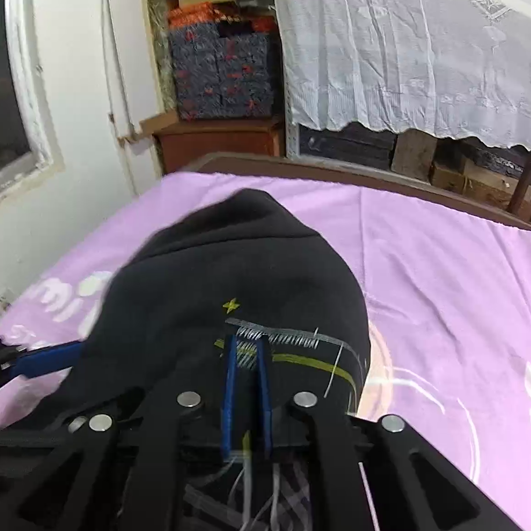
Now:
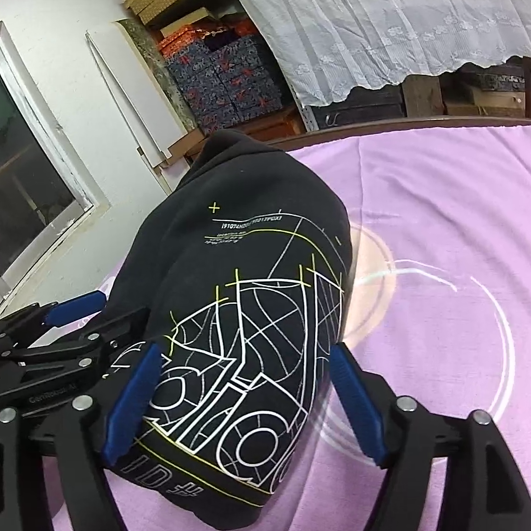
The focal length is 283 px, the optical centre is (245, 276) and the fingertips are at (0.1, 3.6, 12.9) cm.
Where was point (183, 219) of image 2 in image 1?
[188, 311]
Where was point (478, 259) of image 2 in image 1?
[467, 381]
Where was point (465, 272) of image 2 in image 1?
[454, 394]
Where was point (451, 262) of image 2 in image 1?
[444, 380]
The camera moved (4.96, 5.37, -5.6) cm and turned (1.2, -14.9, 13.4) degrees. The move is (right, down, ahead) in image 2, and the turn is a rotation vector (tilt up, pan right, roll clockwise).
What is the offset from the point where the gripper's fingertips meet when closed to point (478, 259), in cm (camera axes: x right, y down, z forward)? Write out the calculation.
In image 1: (467, 381)
Lens distortion: too large to triangulate
Estimated depth: about 16.7 cm
Right of the camera: about 18.5 cm
Down from the camera: about -1.4 cm
From the fingertips = (right, down, depth) - fingertips = (18.5, -1.4, 16.7) - (0.1, 3.6, 12.9) = (18.4, -5.0, 3.8) cm
If I closed now, would that point be between the fingertips? no
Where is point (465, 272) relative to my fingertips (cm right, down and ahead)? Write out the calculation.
In image 1: (454, 394)
Lens distortion: too large to triangulate
Estimated depth: about 17.2 cm
Right of the camera: about 17.3 cm
Down from the camera: about -0.3 cm
From the fingertips = (right, down, depth) - fingertips = (17.3, -0.3, 17.2) - (0.1, 3.6, 12.9) = (17.2, -3.9, 4.3) cm
If I closed now, would that point be between the fingertips? no
